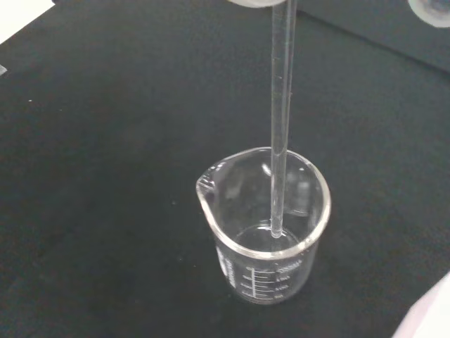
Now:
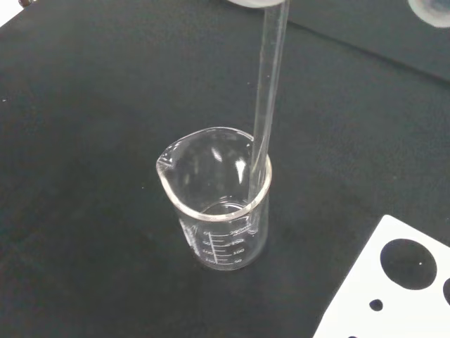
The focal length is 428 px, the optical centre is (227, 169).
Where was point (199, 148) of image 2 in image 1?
[245, 169]
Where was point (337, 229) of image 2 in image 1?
[391, 263]
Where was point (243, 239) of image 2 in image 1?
[290, 276]
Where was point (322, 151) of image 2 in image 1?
[373, 172]
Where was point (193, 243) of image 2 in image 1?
[229, 275]
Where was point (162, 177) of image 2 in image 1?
[202, 200]
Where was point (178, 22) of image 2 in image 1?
[216, 24]
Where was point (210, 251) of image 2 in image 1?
[249, 286]
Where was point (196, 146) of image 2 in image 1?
[240, 167]
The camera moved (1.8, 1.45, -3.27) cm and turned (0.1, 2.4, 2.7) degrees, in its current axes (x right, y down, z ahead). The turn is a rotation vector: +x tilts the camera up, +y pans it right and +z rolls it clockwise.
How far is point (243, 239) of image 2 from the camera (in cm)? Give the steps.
Match in image 1: (290, 276)
Lens distortion: small
Corrected for the turn = (290, 276) rotated by (-0.1, -2.4, -2.7) degrees = (277, 274)
Disparity in y = 274 - 239 = 35 px
Pixels from centre = 274 - 169 = 105 px
Depth = (focal length * move down - pixels from centre * move ahead) / disparity = (428 * 1.45 - 105 * (-3.27)) / 35 = (620.6 - (-343.35)) / 35 = 963.95 / 35 = 27.5 cm
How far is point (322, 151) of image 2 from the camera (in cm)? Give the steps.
Match in image 1: (373, 172)
Lens distortion: small
Corrected for the turn = (373, 172) rotated by (-0.1, -2.4, -2.7) degrees = (353, 166)
Disparity in x = 353 - 322 = 31 px
Pixels from centre = 353 - 227 = 126 px
Depth = (focal length * move right - pixels from centre * move ahead) / disparity = (428 * 1.8 - 126 * (-3.27)) / 31 = (770.4 - (-412.02)) / 31 = 1182.42 / 31 = 38.1 cm
